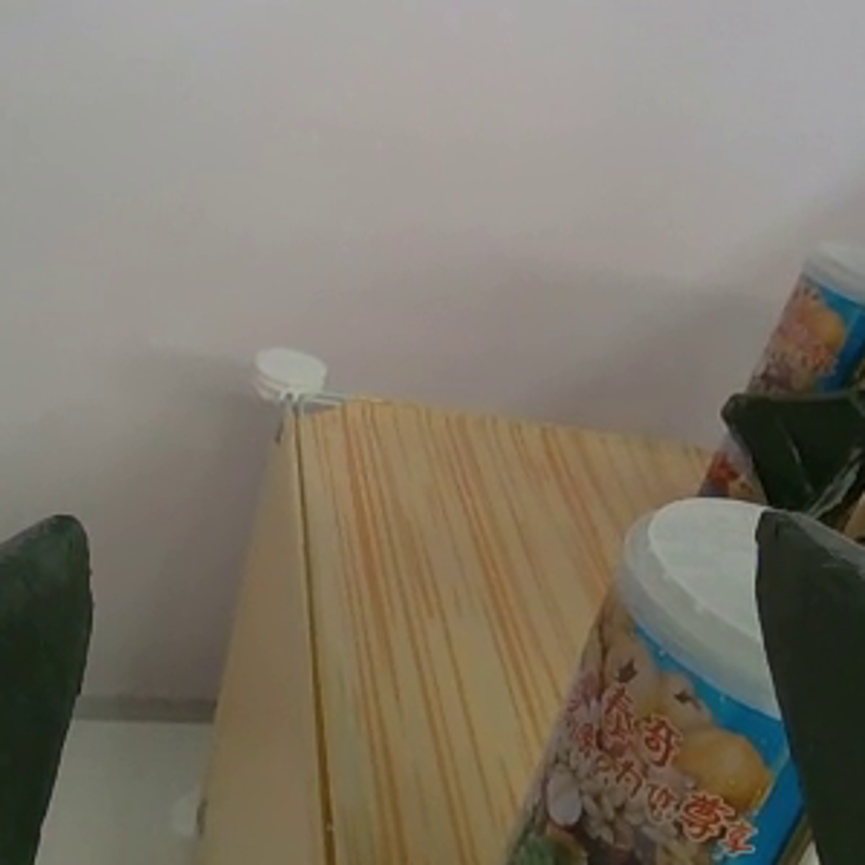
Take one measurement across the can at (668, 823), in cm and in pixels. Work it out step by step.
True size ≈ 5.0 cm
Opposite edges: (538, 773), (773, 864)
Size in pixels = √((773 - 538)² + (864 - 773)²) = 252 px
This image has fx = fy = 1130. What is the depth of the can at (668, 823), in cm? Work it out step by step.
Depth = focal length × true size / size in pixels = 1130 × 5.0 / 252 = 22.4 cm
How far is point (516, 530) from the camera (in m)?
0.496
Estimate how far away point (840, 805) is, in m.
0.120
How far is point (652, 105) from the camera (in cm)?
64.4
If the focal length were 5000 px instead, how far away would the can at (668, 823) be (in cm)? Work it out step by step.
Depth = focal length × true size / size in pixels = 5000 × 5.0 / 252 = 99.2 cm
